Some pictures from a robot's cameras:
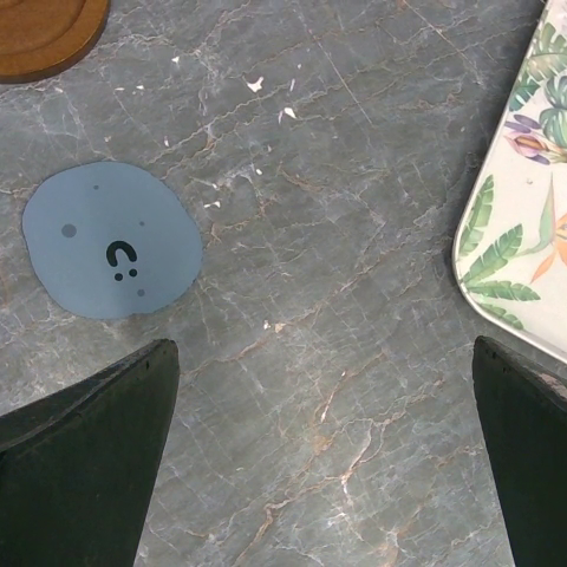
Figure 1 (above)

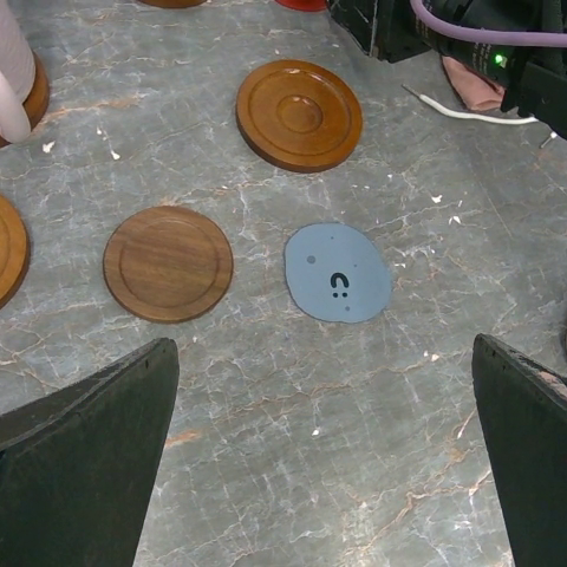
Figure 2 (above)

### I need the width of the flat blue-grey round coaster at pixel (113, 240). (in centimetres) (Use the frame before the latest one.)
The flat blue-grey round coaster at pixel (113, 240) has a width of 8.3 centimeters.

